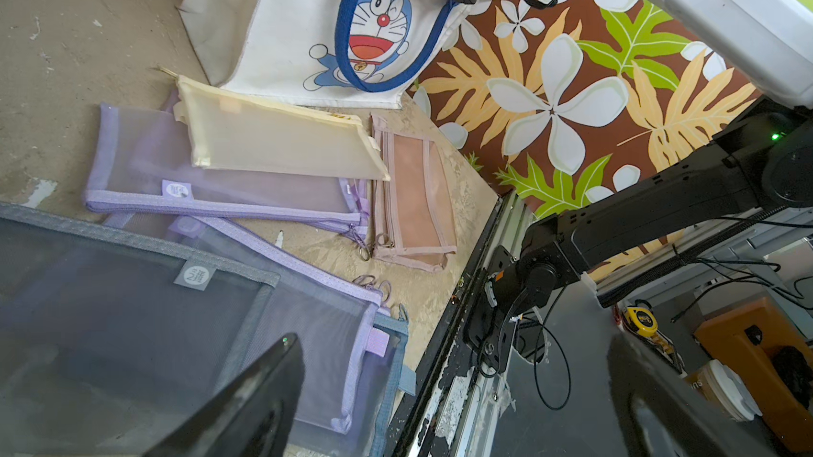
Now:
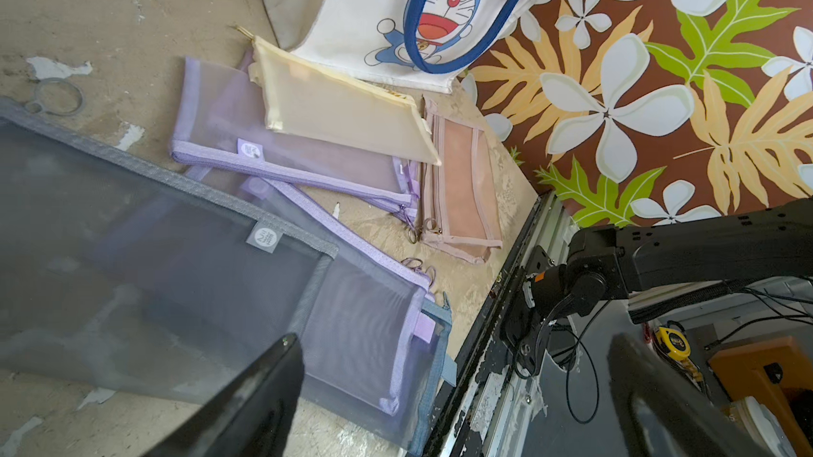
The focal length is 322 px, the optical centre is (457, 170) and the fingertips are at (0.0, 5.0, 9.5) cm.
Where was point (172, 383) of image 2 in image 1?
[98, 439]
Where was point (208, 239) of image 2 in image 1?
[132, 285]
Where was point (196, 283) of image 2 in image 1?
[121, 332]
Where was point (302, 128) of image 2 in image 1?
[234, 161]
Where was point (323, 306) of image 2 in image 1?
[266, 337]
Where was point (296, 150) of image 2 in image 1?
[230, 183]
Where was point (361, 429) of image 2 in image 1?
[315, 453]
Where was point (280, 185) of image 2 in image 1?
[213, 221]
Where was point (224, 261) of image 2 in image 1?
[151, 306]
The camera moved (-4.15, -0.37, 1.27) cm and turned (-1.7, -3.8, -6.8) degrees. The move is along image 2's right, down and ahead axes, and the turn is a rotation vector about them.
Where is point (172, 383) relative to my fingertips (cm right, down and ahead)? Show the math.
In image 1: (98, 439)
Lens distortion: small
Corrected for the turn = (98, 439) rotated by (1.7, 3.8, 6.8) degrees = (124, 367)
Shift in x = 124 - 172 = -48 px
Pixels from centre = 124 - 457 = -333 px
Depth = (focal length · move right - pixels from centre · move ahead) / shift = (322 · (-4.15) - (-333) · 1.27) / (-48) = (-1336.3 - (-422.91)) / (-48) = -913.39 / (-48) = 19.0 cm
Right of the camera ≈ -16.9 cm
Down from the camera ≈ 11.8 cm
Offset = (right, down, depth) - fingertips = (-16.9, 11.8, 19.0) - (0.0, 5.0, 9.5) = (-16.9, 6.8, 9.5) cm
Would closing now pinch that exact spot? no
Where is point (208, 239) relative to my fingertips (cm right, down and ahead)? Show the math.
In image 1: (132, 285)
Lens distortion: small
Corrected for the turn = (132, 285) rotated by (1.7, 3.8, 6.8) degrees = (165, 232)
Shift in x = 165 - 208 = -43 px
Pixels from centre = 165 - 457 = -292 px
Depth = (focal length · move right - pixels from centre · move ahead) / shift = (322 · (-4.15) - (-292) · 1.27) / (-43) = (-1336.3 - (-370.84)) / (-43) = -965.46 / (-43) = 22.5 cm
Right of the camera ≈ -17.4 cm
Down from the camera ≈ 4.5 cm
Offset = (right, down, depth) - fingertips = (-17.4, 4.5, 22.5) - (0.0, 5.0, 9.5) = (-17.4, -0.5, 13.0) cm
Would closing now pinch that exact spot? no
